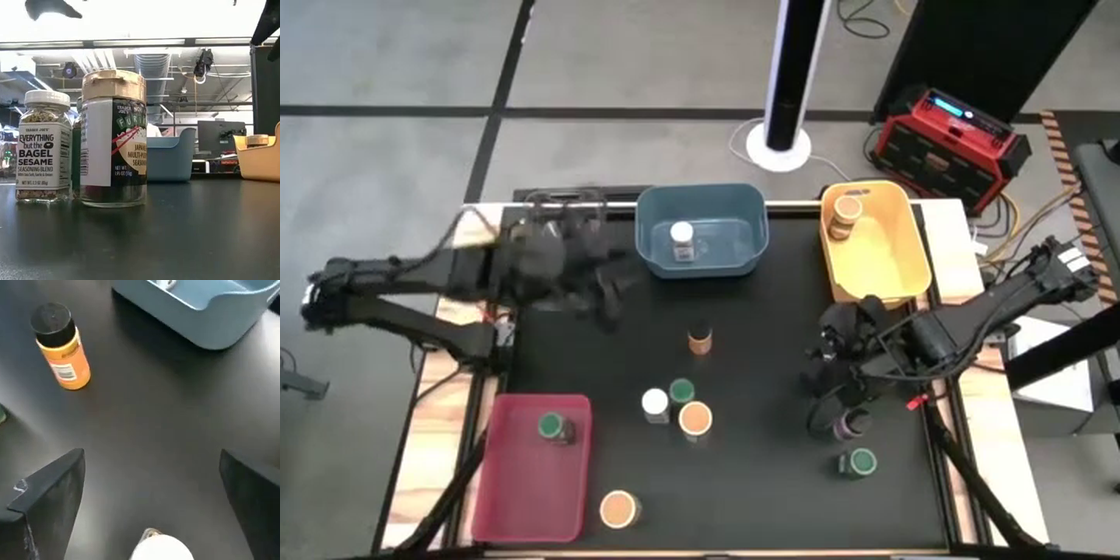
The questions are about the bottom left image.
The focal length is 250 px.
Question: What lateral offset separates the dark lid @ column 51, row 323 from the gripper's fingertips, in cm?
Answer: It's 9.6 centimetres left.

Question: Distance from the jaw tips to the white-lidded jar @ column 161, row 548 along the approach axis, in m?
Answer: About 0.038 metres.

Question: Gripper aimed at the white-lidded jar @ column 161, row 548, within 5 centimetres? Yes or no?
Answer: No.

